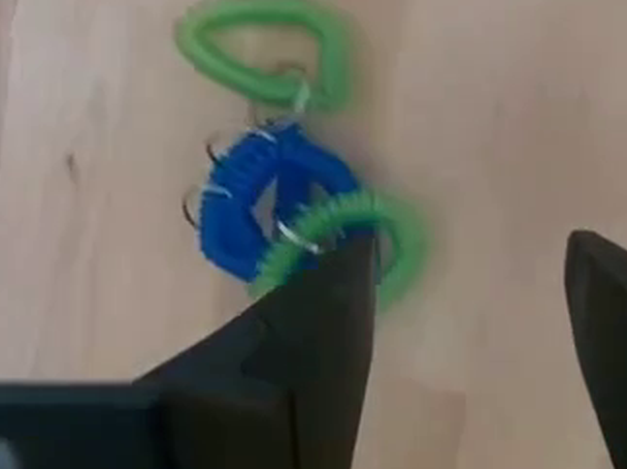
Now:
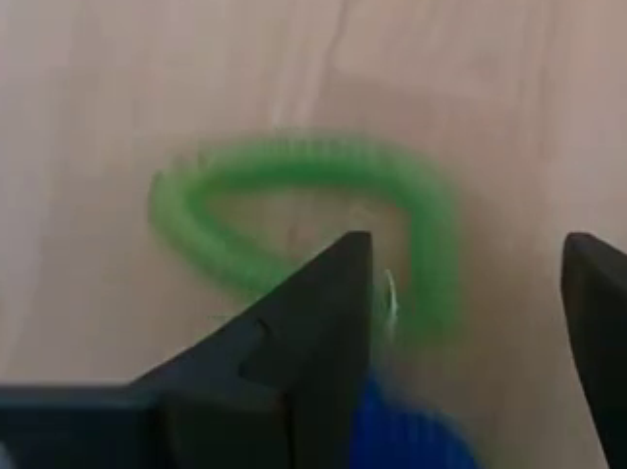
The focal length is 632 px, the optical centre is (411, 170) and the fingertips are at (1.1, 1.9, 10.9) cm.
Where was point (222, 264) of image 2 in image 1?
[217, 72]
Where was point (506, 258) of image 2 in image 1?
[378, 71]
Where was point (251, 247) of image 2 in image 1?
[235, 63]
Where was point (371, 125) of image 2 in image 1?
out of view
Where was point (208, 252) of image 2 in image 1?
[212, 67]
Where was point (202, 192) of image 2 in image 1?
[205, 30]
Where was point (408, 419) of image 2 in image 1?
[316, 158]
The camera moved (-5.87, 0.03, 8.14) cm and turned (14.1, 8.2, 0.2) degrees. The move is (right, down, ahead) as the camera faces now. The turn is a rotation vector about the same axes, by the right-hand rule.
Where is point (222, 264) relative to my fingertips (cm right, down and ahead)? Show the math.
Same point in image 1: (217, 72)
Lens distortion: small
With the camera's turn undone = (217, 72) rotated by (-14.1, -8.2, -0.2) degrees = (114, 229)
Disparity in x = 114 - 222 = -108 px
Pixels from centre = 114 - 411 = -297 px
Depth = (focal length * move right - pixels from centre * move ahead) / disparity = (632 * (-5.87) - (-297) * 8.14) / (-108) = (-3709.84 - (-2417.58)) / (-108) = -1292.26 / (-108) = 12.0 cm
Right of the camera = (x - centre x) * depth / focal length = (222 - 411) * 12.0 / 632 = -3.6 cm
Down from the camera = (y - centre y) * depth / focal length = (264 - 170) * 12.0 / 632 = 1.8 cm
Offset = (right, down, depth) - fingertips = (-3.6, 1.8, 12.0) - (1.1, 1.9, 10.9) = (-4.7, -0.1, 1.1) cm
Would the fingertips close on that exact spot? maybe
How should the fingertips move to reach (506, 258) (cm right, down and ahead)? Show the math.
Same point in image 1: (378, 71)
Lens distortion: small
With the camera's turn undone = (378, 71) rotated by (-14.1, -8.2, -0.2) degrees = (286, 228)
Disparity in x = 286 - 506 = -220 px
Pixels from centre = 286 - 411 = -125 px
Depth = (focal length * move right - pixels from centre * move ahead) / disparity = (632 * (-5.87) - (-125) * 8.14) / (-220) = (-3709.84 - (-1017.5)) / (-220) = -2692.34 / (-220) = 12.2 cm
Right of the camera = (x - centre x) * depth / focal length = (506 - 411) * 12.2 / 632 = 1.8 cm
Down from the camera = (y - centre y) * depth / focal length = (258 - 170) * 12.2 / 632 = 1.7 cm
Offset = (right, down, depth) - fingertips = (1.8, 1.7, 12.2) - (1.1, 1.9, 10.9) = (0.7, -0.2, 1.3) cm
Would the fingertips close on that exact spot? maybe
